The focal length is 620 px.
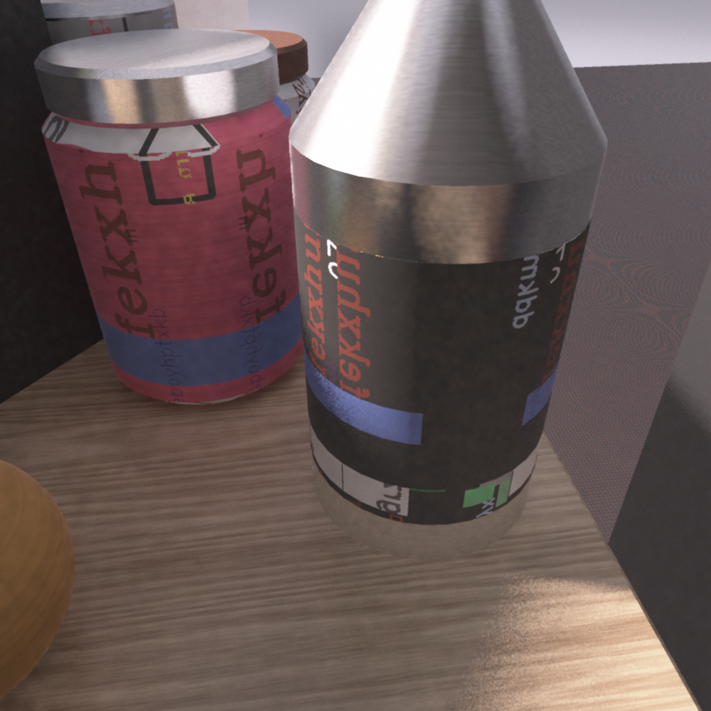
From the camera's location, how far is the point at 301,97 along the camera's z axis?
0.929 feet

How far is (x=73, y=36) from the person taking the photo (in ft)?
0.699

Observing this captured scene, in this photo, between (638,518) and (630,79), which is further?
(630,79)

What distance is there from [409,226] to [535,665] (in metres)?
0.109

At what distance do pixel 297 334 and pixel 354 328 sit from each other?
0.334 feet

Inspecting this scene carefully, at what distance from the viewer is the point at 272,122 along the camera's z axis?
0.186 meters

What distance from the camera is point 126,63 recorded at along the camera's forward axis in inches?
6.53

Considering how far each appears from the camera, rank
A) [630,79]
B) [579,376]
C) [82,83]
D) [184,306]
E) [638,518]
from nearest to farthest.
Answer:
1. [82,83]
2. [184,306]
3. [638,518]
4. [579,376]
5. [630,79]

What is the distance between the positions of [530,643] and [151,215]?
0.153 metres

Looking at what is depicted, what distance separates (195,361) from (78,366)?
68mm

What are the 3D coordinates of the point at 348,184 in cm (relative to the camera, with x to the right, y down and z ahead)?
(-0.1, -3.2, 11.7)

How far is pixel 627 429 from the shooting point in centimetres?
140.2

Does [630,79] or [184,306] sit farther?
[630,79]

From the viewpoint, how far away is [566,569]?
0.169m

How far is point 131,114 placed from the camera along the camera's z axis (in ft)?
0.538

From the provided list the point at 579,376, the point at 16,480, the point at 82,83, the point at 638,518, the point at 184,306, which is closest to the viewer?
the point at 16,480

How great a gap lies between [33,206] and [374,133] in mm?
157

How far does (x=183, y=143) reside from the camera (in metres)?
0.169

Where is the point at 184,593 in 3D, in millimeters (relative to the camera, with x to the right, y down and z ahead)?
(-45, 63, 165)

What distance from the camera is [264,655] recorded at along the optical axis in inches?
5.93

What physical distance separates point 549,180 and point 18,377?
20.5cm

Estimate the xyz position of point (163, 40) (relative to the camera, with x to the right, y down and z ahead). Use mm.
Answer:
(-60, -99, 195)

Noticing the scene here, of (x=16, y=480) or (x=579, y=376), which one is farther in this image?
(x=579, y=376)
